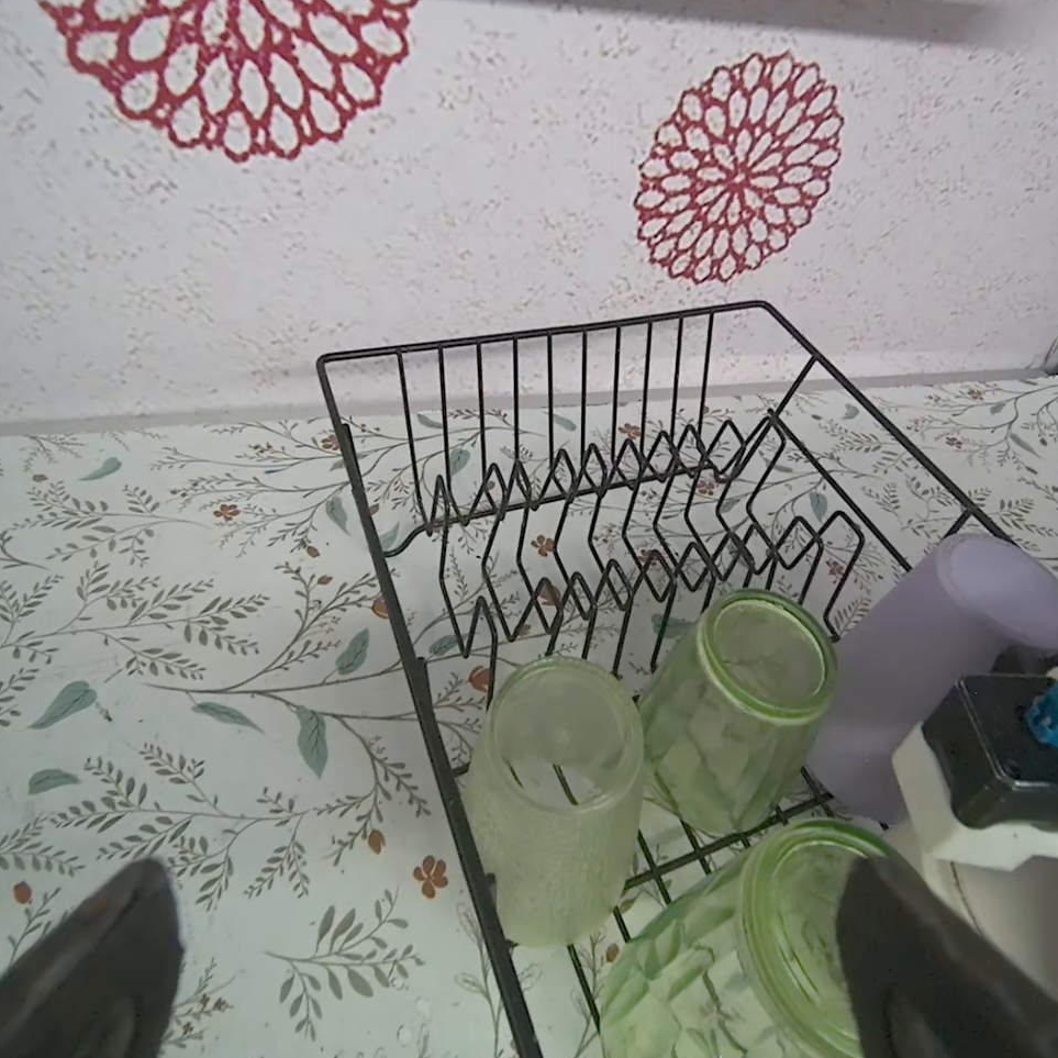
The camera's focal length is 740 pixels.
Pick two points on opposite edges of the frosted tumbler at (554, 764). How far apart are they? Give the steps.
Real size ≈ 12.1 cm
Endpoints: (538, 944), (564, 657)
Size in the image = √((564 - 538)² + (944 - 657)²) = 288 px
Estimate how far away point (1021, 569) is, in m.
0.326
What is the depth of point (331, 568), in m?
0.472
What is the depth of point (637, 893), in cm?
35.8
